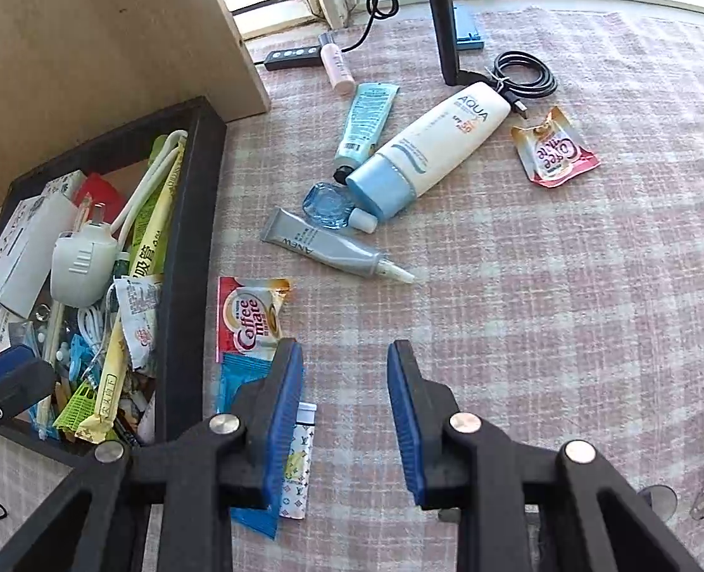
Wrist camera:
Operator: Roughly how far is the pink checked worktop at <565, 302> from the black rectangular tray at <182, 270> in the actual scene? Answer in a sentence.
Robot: The pink checked worktop at <565, 302> and the black rectangular tray at <182, 270> sit about 266 millimeters from each other.
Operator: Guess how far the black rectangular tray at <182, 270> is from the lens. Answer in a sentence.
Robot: In camera coordinates, the black rectangular tray at <182, 270> has a depth of 260 millimeters.
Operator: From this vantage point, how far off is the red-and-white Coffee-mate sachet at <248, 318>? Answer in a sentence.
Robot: Looking through the camera, the red-and-white Coffee-mate sachet at <248, 318> is about 274 millimeters away.
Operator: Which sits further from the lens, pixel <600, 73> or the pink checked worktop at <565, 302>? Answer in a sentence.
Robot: Seen from the camera, of the pink checked worktop at <565, 302> and pixel <600, 73> the further one is pixel <600, 73>.
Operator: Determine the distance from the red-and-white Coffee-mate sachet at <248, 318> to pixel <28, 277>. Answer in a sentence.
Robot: distance from the red-and-white Coffee-mate sachet at <248, 318> to pixel <28, 277> is roughly 211 millimeters
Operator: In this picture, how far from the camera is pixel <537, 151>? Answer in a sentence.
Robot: Looking through the camera, pixel <537, 151> is about 259 millimeters away.
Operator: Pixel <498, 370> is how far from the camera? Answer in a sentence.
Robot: The distance from the camera to pixel <498, 370> is 230 millimeters.
